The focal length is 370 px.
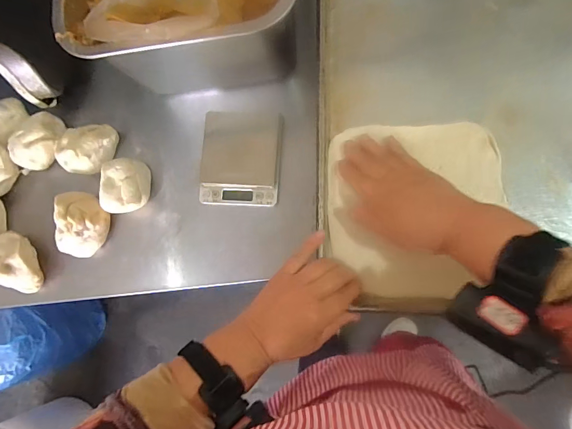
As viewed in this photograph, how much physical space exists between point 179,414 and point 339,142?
0.316 metres

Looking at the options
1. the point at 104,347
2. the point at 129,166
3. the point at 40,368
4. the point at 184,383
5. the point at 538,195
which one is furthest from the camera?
the point at 104,347

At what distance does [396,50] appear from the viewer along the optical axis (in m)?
0.446

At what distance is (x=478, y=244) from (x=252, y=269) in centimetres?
28.1

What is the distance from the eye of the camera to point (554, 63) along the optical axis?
0.414 metres

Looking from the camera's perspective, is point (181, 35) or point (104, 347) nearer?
point (181, 35)

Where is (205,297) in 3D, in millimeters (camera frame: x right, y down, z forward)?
(-284, 293, 1304)

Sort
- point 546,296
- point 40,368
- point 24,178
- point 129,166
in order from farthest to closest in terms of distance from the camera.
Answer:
1. point 40,368
2. point 24,178
3. point 129,166
4. point 546,296

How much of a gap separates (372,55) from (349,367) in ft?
1.210

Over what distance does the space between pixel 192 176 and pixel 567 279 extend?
1.404 ft

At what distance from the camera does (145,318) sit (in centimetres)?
131.7

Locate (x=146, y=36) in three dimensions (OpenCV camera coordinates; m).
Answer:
(-0.122, -0.156, 0.324)

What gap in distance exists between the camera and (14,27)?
44.6 cm

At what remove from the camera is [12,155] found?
518 millimetres

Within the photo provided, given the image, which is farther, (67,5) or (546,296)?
(67,5)

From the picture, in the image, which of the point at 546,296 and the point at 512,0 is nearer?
the point at 546,296

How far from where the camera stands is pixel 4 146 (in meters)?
0.526

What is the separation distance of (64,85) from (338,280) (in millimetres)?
471

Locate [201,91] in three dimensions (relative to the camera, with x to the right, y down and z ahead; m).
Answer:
(-0.122, -0.178, 0.535)

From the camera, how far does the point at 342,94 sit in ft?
1.464

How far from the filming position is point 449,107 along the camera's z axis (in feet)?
1.413

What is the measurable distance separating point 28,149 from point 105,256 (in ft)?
0.599

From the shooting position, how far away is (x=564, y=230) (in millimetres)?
387
